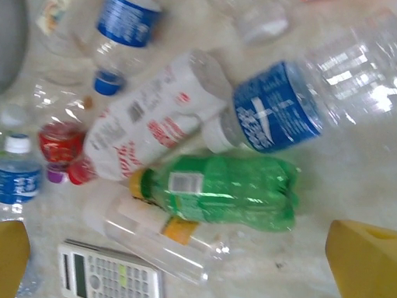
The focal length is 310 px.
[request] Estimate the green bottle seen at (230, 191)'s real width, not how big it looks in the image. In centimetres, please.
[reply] Maybe 5.8 centimetres.
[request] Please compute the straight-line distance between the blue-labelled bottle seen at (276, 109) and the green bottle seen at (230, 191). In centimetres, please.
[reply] Around 7.8 centimetres.
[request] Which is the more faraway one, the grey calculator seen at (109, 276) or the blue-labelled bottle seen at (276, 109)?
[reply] The grey calculator, by depth.
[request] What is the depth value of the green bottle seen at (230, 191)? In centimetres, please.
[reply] It's 24.8 centimetres away.
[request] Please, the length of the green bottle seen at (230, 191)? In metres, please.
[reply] 0.148 metres end to end.
